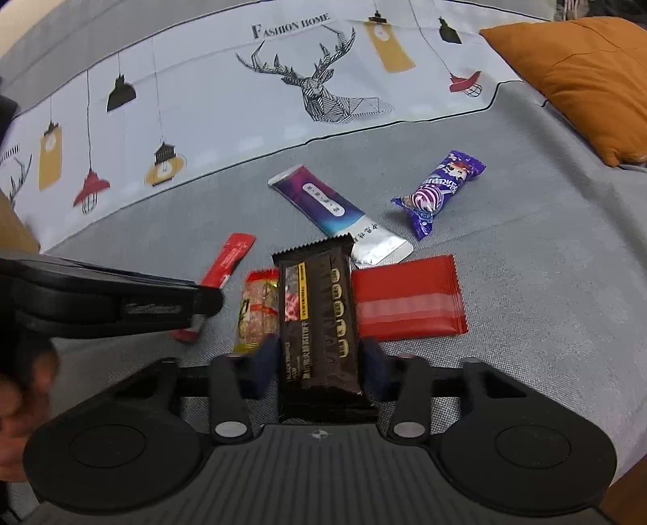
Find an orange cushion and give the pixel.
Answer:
(590, 81)

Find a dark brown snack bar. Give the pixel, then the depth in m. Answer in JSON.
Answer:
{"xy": [320, 315], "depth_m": 0.142}

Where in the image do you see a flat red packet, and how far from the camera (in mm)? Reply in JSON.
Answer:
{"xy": [409, 299], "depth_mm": 175}

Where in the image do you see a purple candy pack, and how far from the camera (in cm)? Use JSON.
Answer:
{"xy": [441, 190], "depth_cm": 22.8}

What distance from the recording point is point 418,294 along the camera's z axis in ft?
0.576

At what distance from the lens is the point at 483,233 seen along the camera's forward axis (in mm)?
211

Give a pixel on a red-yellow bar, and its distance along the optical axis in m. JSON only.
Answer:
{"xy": [259, 311], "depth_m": 0.181}

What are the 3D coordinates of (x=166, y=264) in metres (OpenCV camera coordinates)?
(-0.137, -0.006, 0.241)

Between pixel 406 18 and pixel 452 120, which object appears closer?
pixel 452 120

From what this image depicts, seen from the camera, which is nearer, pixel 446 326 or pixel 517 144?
pixel 446 326

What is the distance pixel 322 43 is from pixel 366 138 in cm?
21.0

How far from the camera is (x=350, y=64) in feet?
1.250

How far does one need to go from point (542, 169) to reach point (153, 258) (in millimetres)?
410

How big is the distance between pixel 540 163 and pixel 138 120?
1.771 ft

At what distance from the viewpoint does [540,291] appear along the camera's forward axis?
0.554ft

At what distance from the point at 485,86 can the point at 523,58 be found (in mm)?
164

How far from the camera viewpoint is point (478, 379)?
75mm

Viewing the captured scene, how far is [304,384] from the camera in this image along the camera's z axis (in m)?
0.123

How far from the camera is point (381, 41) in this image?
15.10 inches

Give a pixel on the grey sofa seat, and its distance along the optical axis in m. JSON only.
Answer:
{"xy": [526, 263], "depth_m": 0.186}

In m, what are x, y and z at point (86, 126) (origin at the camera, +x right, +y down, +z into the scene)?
(-0.386, -0.238, 0.341)

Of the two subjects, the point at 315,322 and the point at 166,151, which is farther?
the point at 166,151

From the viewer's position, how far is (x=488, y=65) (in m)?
0.364
